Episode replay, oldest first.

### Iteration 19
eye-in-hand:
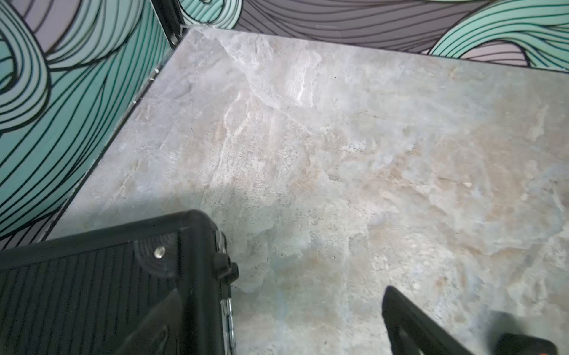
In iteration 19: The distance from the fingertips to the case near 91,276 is 116 mm.

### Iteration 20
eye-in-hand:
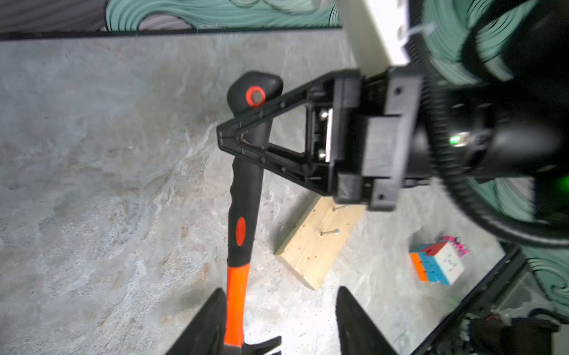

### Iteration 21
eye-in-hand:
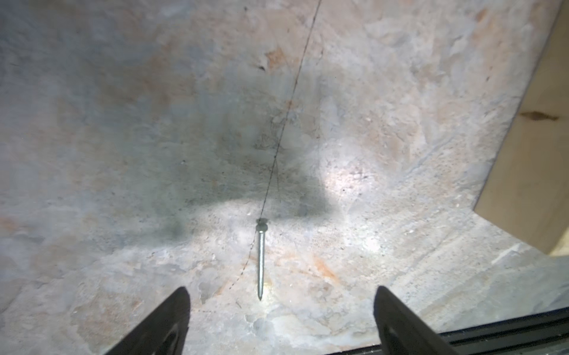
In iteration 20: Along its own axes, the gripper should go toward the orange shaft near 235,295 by 38 mm to the left and 71 mm down.
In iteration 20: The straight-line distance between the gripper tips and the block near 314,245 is 237 mm.

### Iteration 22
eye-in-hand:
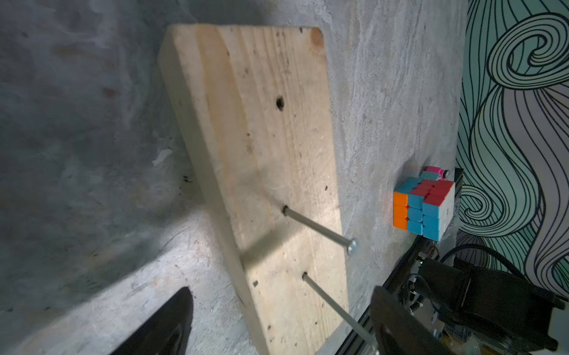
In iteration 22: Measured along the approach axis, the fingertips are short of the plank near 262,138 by 28 mm.

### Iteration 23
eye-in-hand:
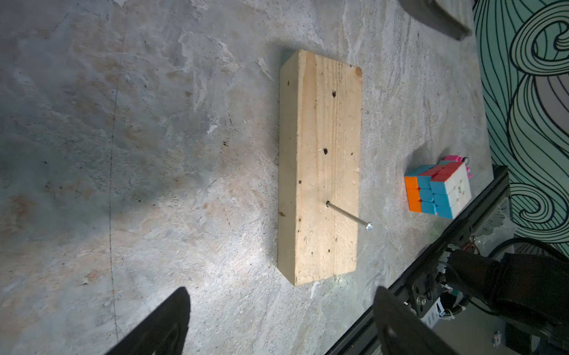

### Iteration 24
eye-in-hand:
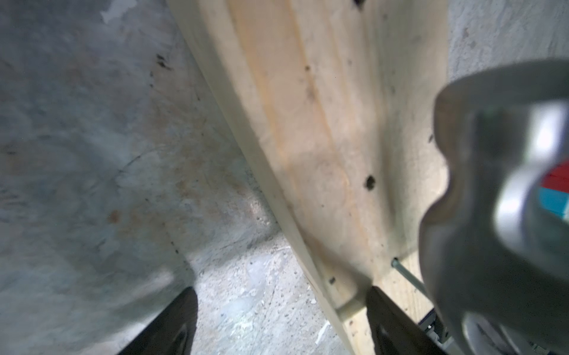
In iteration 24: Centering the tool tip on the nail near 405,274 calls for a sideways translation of 60 mm to the right.
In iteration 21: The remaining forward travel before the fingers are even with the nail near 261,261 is 29 mm.
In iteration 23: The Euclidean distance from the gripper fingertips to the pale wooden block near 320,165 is 120 mm.
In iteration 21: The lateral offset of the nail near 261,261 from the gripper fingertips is 12 mm to the left.
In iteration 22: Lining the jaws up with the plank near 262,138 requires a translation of 9 mm to the left and 63 mm up.
